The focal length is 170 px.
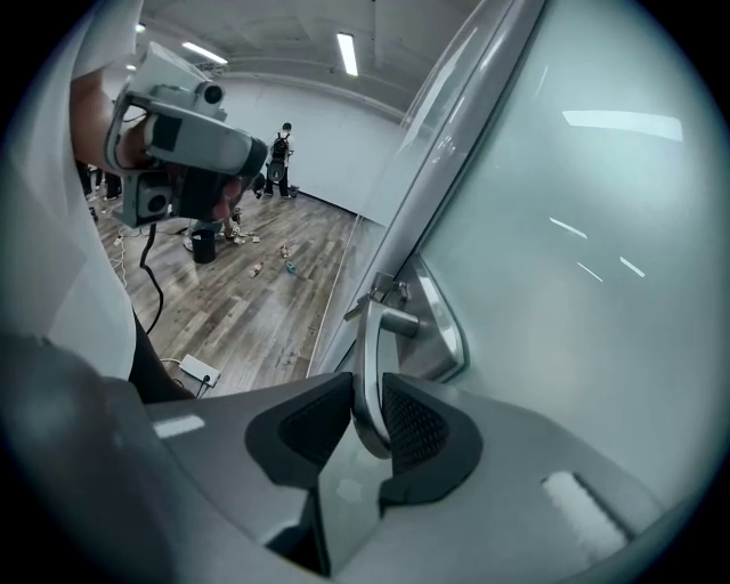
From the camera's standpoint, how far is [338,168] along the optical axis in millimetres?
3289

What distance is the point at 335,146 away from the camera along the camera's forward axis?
3.036 m

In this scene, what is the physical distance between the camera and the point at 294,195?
349.9cm

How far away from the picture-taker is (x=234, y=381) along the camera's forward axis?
0.772m

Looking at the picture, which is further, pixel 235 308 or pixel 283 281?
pixel 283 281

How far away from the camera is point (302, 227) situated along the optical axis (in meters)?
2.559

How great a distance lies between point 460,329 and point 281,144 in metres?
3.997

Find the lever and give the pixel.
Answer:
(372, 330)

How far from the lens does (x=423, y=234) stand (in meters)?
0.223

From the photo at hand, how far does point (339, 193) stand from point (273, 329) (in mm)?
3454

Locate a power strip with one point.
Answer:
(200, 367)

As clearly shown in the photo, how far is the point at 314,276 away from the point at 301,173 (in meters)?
3.039

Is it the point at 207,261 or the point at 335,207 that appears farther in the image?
the point at 335,207

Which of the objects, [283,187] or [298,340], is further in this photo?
[283,187]

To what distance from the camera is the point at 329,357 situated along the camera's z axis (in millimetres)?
407

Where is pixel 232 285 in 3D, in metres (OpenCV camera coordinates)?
(-1.145, -0.019, 1.251)

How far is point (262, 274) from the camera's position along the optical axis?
59.24 inches

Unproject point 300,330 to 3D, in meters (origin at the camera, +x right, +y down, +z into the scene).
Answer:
(-0.501, 0.320, 1.237)

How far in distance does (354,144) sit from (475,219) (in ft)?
13.524

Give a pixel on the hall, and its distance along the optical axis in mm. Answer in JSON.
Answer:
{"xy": [277, 161], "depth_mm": 2717}
